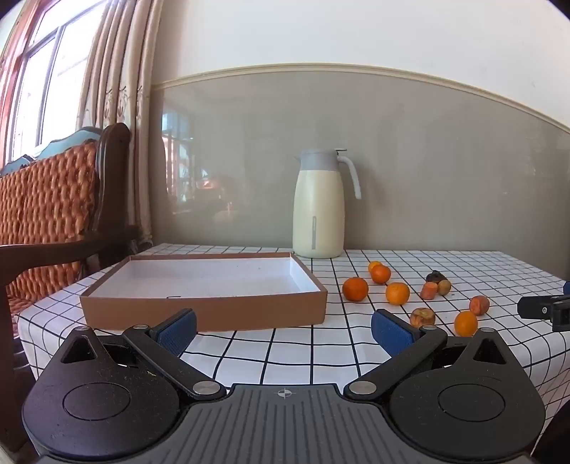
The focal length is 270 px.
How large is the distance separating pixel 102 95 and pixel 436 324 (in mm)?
1146

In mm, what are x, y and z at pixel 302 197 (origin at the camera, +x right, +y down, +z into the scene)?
(45, -119, 648)

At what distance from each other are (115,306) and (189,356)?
12.7 centimetres

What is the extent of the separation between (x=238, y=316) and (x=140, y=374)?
0.265 m

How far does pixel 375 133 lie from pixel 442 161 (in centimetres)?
24.0

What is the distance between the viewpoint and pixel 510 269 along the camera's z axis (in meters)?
0.516

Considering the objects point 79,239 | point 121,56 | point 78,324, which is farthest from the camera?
point 121,56

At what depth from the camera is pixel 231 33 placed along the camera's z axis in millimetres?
700

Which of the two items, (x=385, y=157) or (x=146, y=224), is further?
(x=146, y=224)

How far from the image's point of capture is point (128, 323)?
29.9cm

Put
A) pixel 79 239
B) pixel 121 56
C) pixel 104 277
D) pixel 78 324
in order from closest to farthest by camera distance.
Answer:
1. pixel 78 324
2. pixel 104 277
3. pixel 79 239
4. pixel 121 56

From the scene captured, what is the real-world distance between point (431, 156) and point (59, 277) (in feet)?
4.018

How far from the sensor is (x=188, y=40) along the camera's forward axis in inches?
28.14

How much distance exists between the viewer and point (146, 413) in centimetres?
4.6

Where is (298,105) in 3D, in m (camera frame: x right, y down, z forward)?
(0.040, -0.423, 0.724)

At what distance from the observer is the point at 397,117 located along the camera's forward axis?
2.290 feet

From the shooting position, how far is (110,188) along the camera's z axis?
2.220 feet

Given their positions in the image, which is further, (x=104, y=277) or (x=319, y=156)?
(x=319, y=156)

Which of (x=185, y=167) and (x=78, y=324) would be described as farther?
(x=185, y=167)

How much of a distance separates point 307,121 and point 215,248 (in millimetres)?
462

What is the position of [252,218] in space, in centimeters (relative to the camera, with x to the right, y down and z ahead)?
(-9.9, -8.5, 80.6)

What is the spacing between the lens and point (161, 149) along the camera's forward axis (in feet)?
2.595

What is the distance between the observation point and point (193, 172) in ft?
2.616
